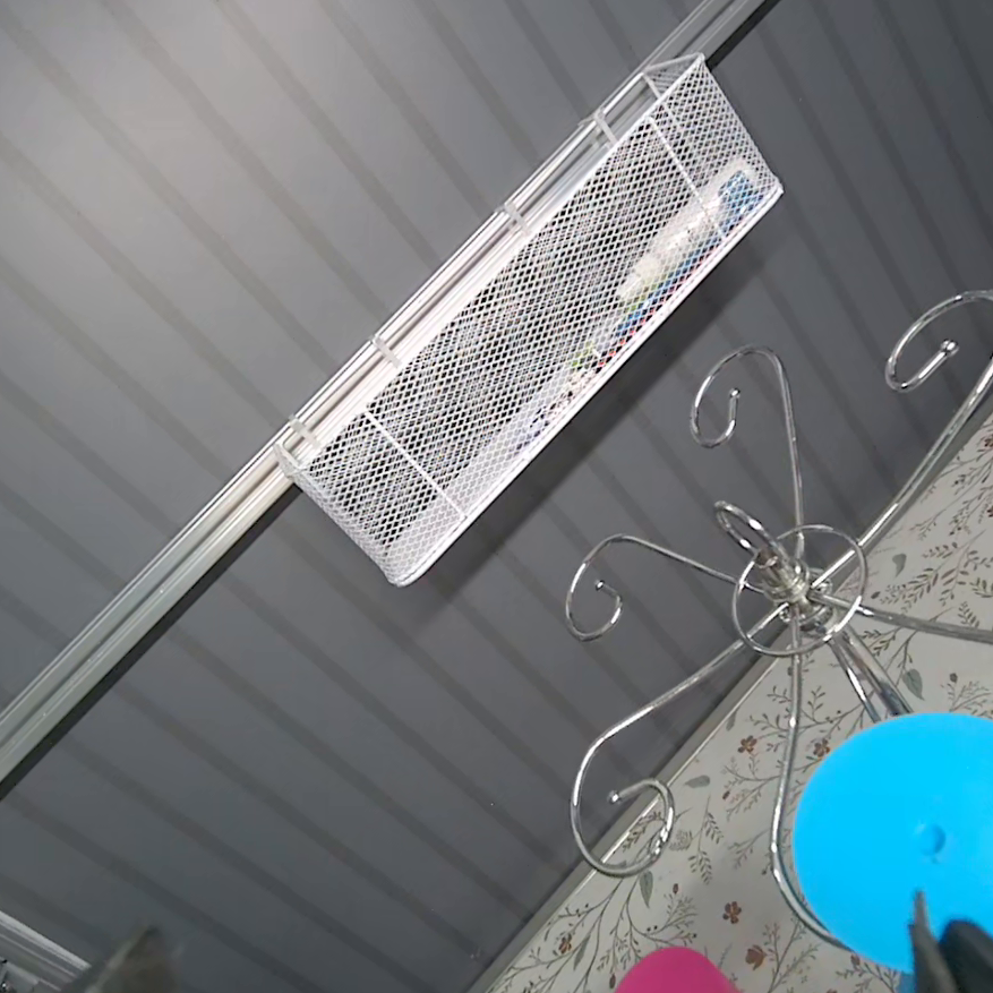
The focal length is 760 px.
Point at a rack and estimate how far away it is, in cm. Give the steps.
Pixel: (564, 282)
Endpoints: (335, 519), (733, 111)
Size in pixels = sqrt((733 - 335)**2 + (519 - 111)**2) = 570 px
Physical size ~ 38.3 cm
Distance = focal length * physical size / size in pixels = 760 * 38.3 / 570 = 51.1 cm
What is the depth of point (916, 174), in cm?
73.7
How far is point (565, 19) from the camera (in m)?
0.599
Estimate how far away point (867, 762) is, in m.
0.234
